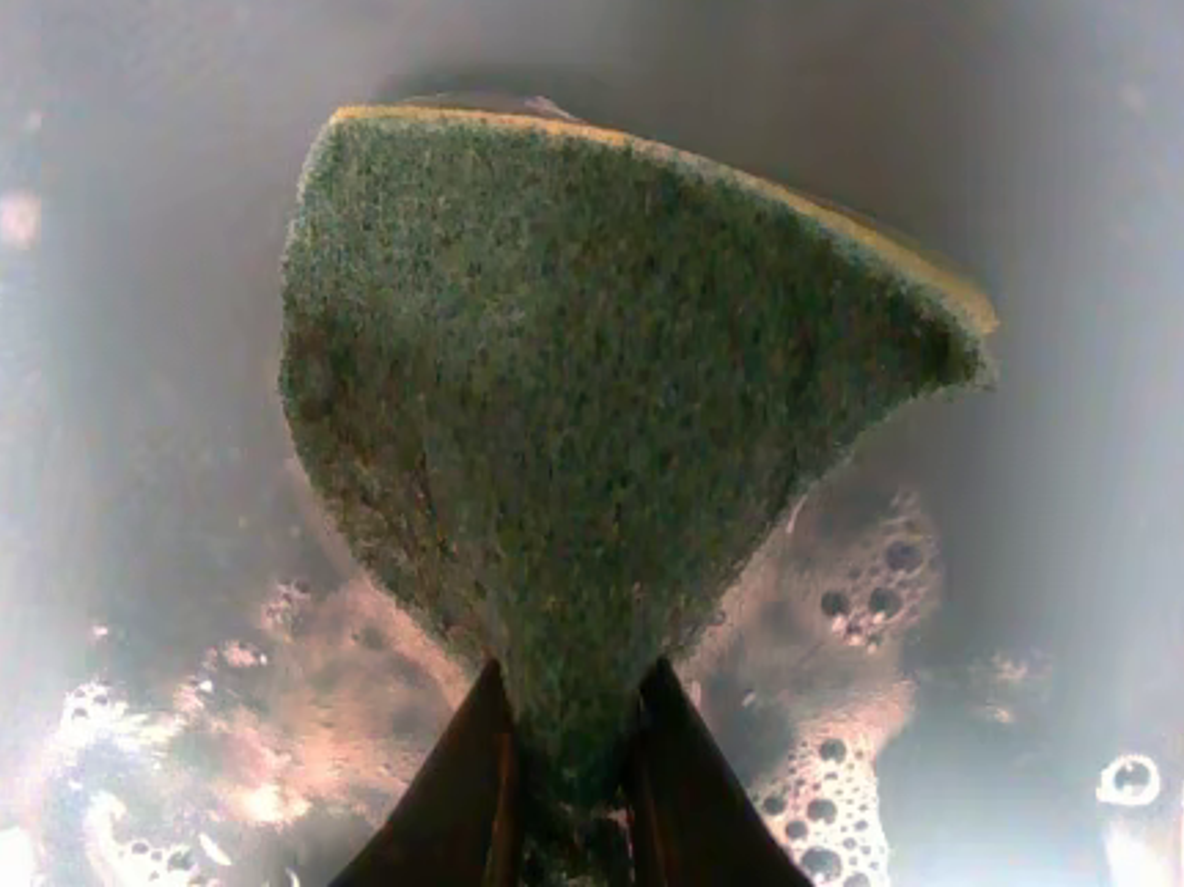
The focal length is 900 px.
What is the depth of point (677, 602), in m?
0.086
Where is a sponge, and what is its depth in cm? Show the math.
Location: (570, 421)
Edge pixels: (319, 135), (763, 541)
Span in the image = sqrt((763 - 319)^2 + (541 - 135)^2) = 602 px
Actual span ≈ 6.1 cm
Distance = focal length * actual span / span in the image = 900 * 6.1 / 602 = 9.1 cm
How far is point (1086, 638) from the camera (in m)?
0.093
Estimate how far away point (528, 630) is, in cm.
8.3
